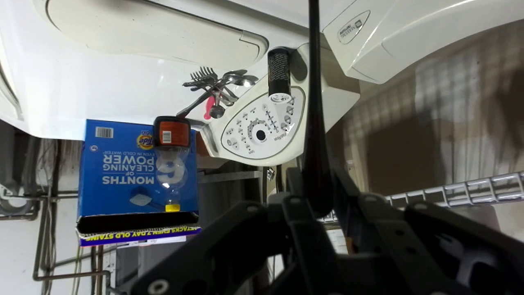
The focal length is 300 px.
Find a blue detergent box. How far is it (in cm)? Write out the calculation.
Pixel: (123, 194)
Edges: (132, 123), (139, 240)
Apparent size = √((139 - 132)² + (240 - 123)²) = 117 px
Actual size ≈ 31.6 cm
Distance = focal length · actual size / apparent size = 300 · 31.6 / 117 = 81.0 cm
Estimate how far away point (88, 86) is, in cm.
62.7
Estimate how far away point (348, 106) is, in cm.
58.9
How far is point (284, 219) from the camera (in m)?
0.119
